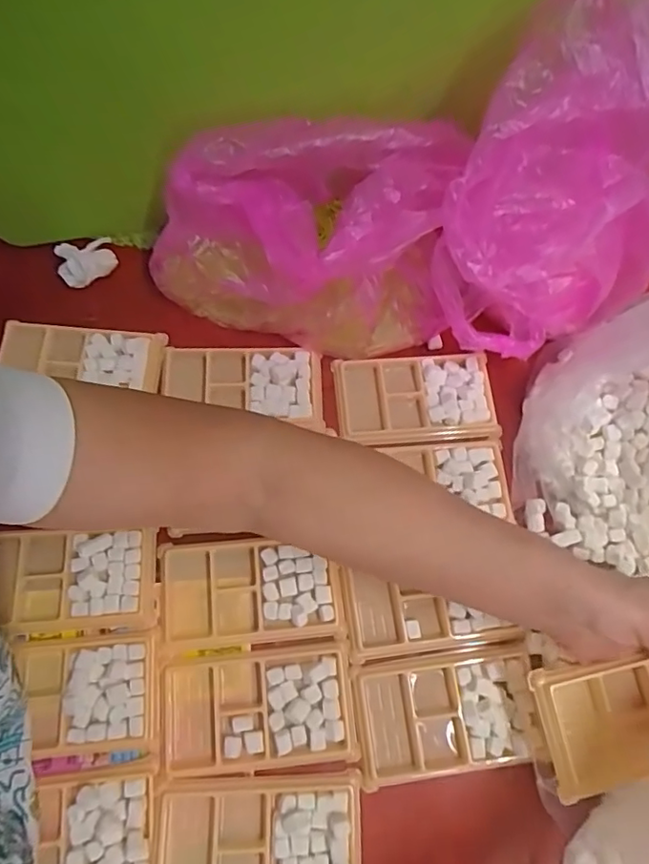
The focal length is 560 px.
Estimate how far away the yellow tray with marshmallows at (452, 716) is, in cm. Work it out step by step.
Endpoints: (358, 732), (526, 703)
Physical size ≈ 12.3 cm
Size in pixels = sqrt((526 - 358)^2 + (732 - 703)^2) = 170 px
Distance from the camera = focal length * physical size / size in pixels = 560 * 12.3 / 170 = 40.5 cm
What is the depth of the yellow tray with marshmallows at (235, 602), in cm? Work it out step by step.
Endpoints: (159, 599), (341, 585)
Physical size ≈ 13.9 cm
Size in pixels = sqrt((341 - 159)^2 + (599 - 585)^2) = 183 px
Distance from the camera = focal length * physical size / size in pixels = 560 * 13.9 / 183 = 42.5 cm
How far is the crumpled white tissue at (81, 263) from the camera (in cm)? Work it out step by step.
Endpoints: (57, 271), (118, 259)
Physical size ≈ 5.6 cm
Size in pixels = sqrt((118 - 57)^2 + (271 - 259)^2) = 62 px
Distance from the camera = focal length * physical size / size in pixels = 560 * 5.6 / 62 = 50.6 cm
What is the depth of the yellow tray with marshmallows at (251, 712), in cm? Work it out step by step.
Endpoints: (162, 720), (352, 701)
Physical size ≈ 13.7 cm
Size in pixels = sqrt((352 - 162)^2 + (720 - 701)^2) = 191 px
Distance from the camera = focal length * physical size / size in pixels = 560 * 13.7 / 191 = 40.2 cm
